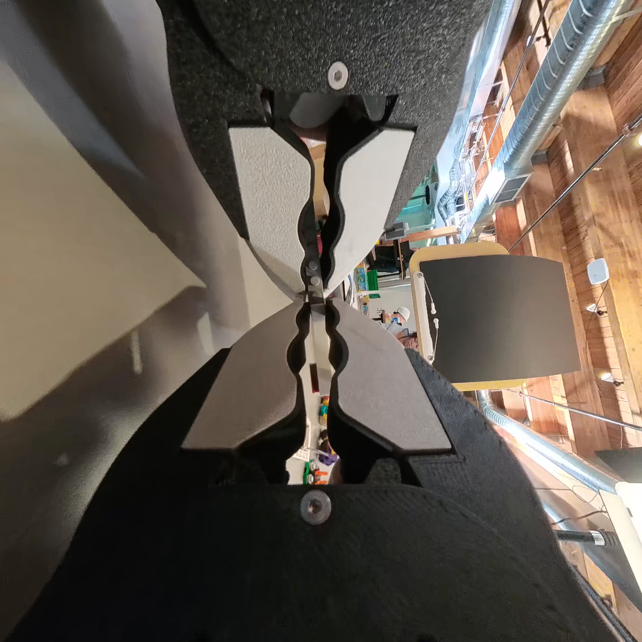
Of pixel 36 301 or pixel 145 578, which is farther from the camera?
pixel 36 301

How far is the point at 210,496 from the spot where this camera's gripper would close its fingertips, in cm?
10.4

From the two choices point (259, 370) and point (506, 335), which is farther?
point (506, 335)

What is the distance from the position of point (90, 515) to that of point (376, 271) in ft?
7.50

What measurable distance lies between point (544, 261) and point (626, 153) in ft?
12.39

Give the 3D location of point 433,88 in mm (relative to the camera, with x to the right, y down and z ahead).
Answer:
(36, -75, 87)

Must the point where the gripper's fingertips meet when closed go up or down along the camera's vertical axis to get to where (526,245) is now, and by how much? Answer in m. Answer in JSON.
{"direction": "up", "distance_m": 1.289}

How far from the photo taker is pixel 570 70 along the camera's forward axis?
7.948 feet

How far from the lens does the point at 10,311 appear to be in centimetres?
7.3

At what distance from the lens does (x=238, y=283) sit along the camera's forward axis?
183mm

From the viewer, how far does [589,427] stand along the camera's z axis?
360.5 cm

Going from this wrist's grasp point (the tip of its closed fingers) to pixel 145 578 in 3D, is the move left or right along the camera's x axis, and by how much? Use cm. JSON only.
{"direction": "left", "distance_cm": 2.6}

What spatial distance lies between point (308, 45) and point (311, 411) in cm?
28.1

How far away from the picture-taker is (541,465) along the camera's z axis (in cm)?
400.6

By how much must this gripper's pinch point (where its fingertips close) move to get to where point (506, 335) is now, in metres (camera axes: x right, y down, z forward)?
(0.422, 0.041, 0.468)

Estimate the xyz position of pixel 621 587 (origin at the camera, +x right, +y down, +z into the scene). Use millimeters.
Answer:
(2414, 2145, 2166)

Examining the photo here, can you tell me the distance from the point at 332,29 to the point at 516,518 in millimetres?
119

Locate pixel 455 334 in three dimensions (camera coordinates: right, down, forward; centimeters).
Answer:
(30.4, 3.0, 60.8)

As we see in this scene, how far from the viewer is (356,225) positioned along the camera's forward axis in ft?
0.39

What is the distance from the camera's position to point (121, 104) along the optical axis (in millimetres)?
113

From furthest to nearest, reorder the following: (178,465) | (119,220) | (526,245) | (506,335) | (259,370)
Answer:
(526,245), (506,335), (119,220), (259,370), (178,465)

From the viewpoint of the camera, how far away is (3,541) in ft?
0.22

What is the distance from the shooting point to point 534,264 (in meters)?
0.67

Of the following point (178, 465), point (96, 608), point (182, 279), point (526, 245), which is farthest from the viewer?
point (526, 245)

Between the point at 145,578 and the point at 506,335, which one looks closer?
the point at 145,578

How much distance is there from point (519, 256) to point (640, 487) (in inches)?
20.40

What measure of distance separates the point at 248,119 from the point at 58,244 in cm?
7.2
